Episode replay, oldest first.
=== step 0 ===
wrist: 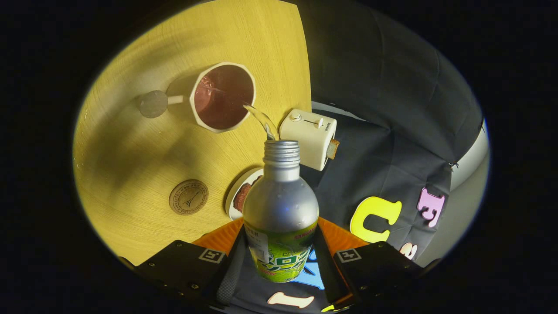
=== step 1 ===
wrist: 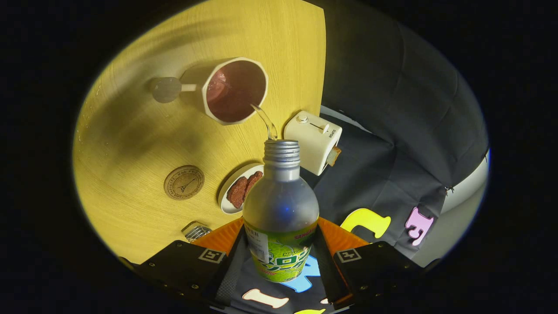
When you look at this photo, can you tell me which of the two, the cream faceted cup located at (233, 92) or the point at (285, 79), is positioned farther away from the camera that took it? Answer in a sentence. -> In terms of distance to the camera, between the cream faceted cup located at (233, 92) and the point at (285, 79) the larger belongs to the point at (285, 79).
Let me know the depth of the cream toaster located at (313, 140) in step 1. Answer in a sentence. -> Along the camera's viewing axis, the cream toaster located at (313, 140) in step 1 is 39.7 centimeters out.
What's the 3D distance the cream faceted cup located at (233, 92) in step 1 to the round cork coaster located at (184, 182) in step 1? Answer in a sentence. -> The cream faceted cup located at (233, 92) in step 1 and the round cork coaster located at (184, 182) in step 1 sit about 21.2 centimeters from each other.
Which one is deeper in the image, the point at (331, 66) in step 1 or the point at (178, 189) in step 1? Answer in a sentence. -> Out of the point at (178, 189) in step 1 and the point at (331, 66) in step 1, the one further from the camera is the point at (331, 66) in step 1.
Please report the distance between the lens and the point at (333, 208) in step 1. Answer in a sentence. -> Looking through the camera, the point at (333, 208) in step 1 is about 61.7 centimeters away.
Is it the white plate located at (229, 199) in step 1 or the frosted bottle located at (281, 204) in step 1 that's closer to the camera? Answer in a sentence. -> Between the white plate located at (229, 199) in step 1 and the frosted bottle located at (281, 204) in step 1, the one more in the foreground is the frosted bottle.
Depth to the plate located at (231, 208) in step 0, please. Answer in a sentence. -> From the lens, the plate located at (231, 208) in step 0 is about 33.4 centimeters away.
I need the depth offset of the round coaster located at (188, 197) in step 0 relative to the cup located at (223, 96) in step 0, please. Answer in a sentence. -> Relative to the camera, the round coaster located at (188, 197) in step 0 is deeper than the cup located at (223, 96) in step 0 by 6.4 centimeters.
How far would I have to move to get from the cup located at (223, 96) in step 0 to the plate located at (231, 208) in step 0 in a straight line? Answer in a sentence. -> Measured point to point, the cup located at (223, 96) in step 0 and the plate located at (231, 208) in step 0 are 29.8 centimeters apart.
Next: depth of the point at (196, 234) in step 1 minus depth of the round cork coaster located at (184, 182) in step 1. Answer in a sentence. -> Along the optical axis, the point at (196, 234) in step 1 is offset behind the round cork coaster located at (184, 182) in step 1 by 5.9 centimeters.
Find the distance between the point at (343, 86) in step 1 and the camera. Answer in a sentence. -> Looking through the camera, the point at (343, 86) in step 1 is about 68.7 centimeters away.
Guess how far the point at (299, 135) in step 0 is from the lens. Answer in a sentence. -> By my estimate, the point at (299, 135) in step 0 is 40.3 centimeters from the camera.
